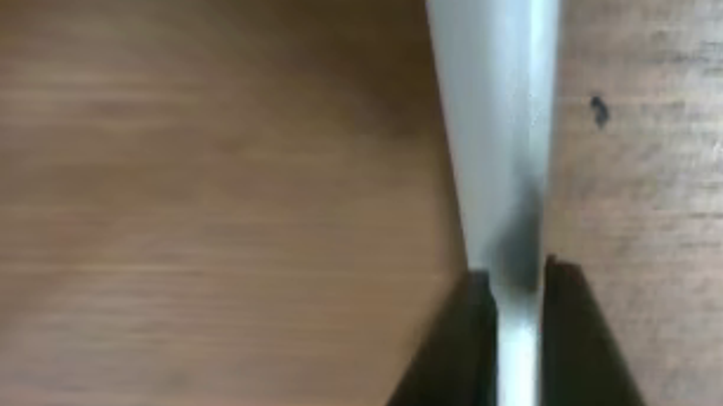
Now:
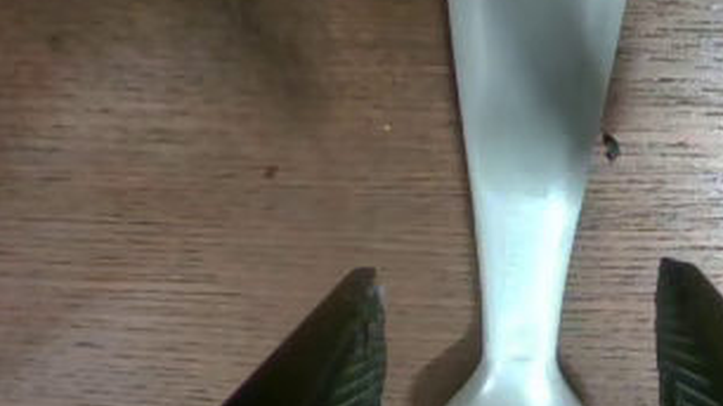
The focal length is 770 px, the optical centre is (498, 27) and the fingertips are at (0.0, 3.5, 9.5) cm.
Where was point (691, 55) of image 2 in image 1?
[686, 8]
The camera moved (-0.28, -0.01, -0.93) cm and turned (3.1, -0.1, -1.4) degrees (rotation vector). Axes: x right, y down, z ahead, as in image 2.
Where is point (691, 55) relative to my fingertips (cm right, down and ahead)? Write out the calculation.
In image 1: (686, 8)
Lens distortion: small
With the camera's turn undone = (686, 8) rotated by (-3.1, 0.1, 1.4) degrees = (687, 54)
Shift in x = 687 - 691 = -4 px, too small to triangulate
Depth: about 10.0 cm
Right of the camera = (x - centre x) * depth / focal length = (691 - 498) * 10.0 / 770 = 2.5 cm
Down from the camera = (y - centre y) * depth / focal length = (55 - 27) * 10.0 / 770 = 0.4 cm
From the fingertips = (right, down, depth) - fingertips = (2.5, 0.4, 10.0) - (0.0, 3.5, 9.5) = (2.5, -3.1, 0.5) cm
Between the fingers? no
